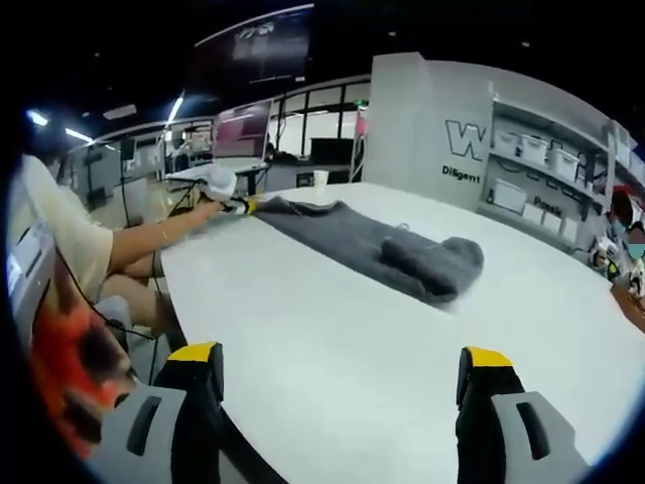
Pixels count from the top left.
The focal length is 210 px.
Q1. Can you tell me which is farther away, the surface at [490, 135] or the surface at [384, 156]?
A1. That's the surface at [384, 156].

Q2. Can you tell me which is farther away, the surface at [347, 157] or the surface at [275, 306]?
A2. That's the surface at [347, 157].

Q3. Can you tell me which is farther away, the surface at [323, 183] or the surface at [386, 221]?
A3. That's the surface at [323, 183].

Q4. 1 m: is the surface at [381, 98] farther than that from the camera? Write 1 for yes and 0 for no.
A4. 1

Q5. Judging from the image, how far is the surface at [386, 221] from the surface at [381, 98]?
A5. Best guess: 2.76 m.

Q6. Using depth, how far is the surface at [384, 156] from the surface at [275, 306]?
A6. approx 2.90 m

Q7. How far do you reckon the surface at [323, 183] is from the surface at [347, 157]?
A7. That's roughly 2.76 m.

